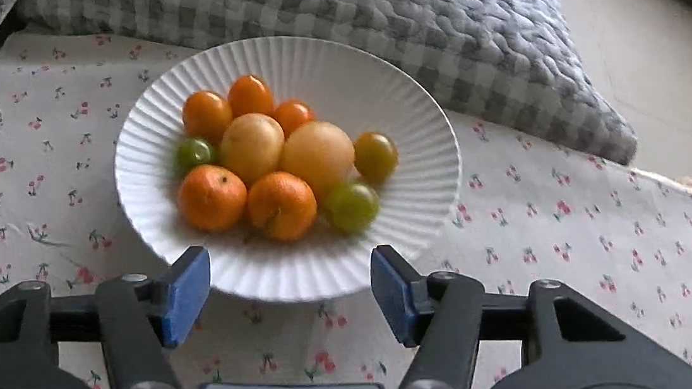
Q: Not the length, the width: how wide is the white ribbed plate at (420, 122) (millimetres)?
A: 209 mm
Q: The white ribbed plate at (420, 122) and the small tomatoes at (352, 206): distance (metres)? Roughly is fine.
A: 0.09 m
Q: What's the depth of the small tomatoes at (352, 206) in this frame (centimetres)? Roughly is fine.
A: 25 cm
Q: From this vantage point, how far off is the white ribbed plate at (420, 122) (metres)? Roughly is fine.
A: 0.31 m
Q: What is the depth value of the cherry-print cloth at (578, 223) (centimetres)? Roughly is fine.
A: 30 cm
